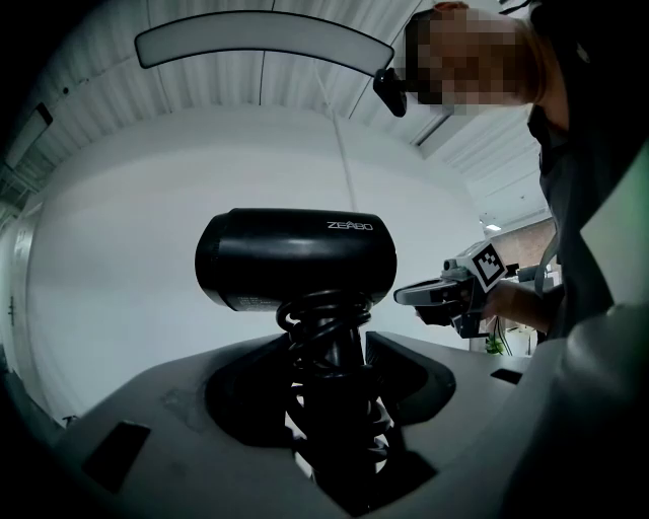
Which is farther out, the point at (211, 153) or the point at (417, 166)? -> the point at (417, 166)
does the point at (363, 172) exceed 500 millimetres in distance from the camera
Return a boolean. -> true
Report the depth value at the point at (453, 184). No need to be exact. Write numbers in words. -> one thousand three hundred thirty-six millimetres
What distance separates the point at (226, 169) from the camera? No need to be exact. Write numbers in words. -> six hundred twenty-four millimetres
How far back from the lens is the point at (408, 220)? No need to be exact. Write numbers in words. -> nine hundred twenty-six millimetres
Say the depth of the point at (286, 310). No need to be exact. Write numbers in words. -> ninety-nine millimetres
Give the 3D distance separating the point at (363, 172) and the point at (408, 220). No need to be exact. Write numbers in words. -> four hundred twenty-five millimetres
